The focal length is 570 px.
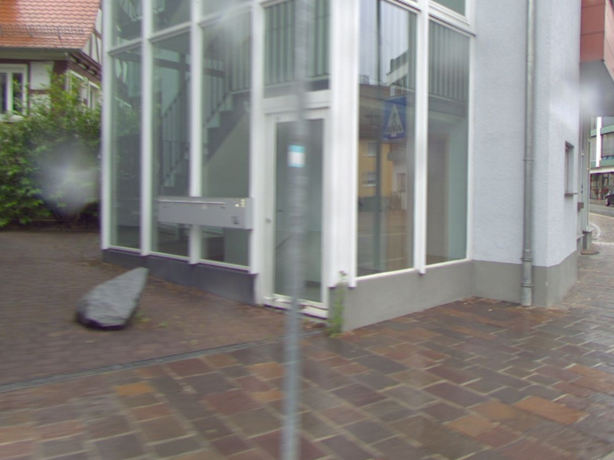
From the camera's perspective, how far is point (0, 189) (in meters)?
12.8

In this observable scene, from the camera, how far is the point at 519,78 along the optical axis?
691 centimetres

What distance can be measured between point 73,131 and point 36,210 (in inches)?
73.3

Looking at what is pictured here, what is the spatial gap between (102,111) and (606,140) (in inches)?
1964

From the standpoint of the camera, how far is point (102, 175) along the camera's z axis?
8977mm

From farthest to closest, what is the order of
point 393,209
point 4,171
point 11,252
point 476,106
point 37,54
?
point 37,54, point 4,171, point 11,252, point 393,209, point 476,106

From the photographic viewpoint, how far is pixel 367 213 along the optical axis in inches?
350

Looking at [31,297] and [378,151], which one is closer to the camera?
[31,297]

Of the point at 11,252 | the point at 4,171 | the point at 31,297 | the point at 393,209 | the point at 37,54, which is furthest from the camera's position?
the point at 37,54

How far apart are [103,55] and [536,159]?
655 cm

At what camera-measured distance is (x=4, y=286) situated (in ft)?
23.5

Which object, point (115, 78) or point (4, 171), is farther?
point (4, 171)

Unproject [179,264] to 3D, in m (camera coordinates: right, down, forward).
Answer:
(-1.65, 0.43, 7.67)

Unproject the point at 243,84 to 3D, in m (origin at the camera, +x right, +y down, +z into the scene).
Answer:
(-1.15, -2.59, 10.55)

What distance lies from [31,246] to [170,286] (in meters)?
4.53

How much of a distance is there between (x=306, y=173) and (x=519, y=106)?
5297 millimetres

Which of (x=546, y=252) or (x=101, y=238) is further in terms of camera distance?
(x=101, y=238)

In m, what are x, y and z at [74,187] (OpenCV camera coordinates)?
(-5.13, -0.92, 13.10)

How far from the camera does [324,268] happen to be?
231 inches

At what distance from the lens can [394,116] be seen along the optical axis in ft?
23.5

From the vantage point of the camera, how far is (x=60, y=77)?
14.8m

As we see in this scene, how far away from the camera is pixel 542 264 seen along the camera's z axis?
6.83 m

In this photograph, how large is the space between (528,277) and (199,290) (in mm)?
4054
